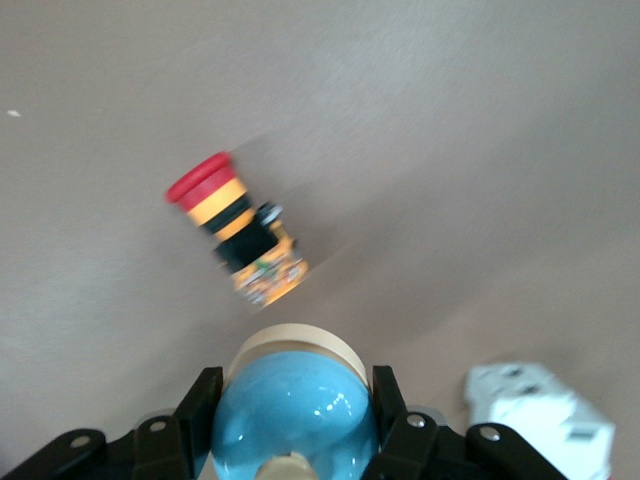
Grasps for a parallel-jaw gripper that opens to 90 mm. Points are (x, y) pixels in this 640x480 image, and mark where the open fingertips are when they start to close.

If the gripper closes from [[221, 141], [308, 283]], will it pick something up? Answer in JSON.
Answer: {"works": true}

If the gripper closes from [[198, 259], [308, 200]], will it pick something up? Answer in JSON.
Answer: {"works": true}

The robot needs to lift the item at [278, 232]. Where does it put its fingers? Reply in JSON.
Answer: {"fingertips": [[205, 256], [294, 195]]}

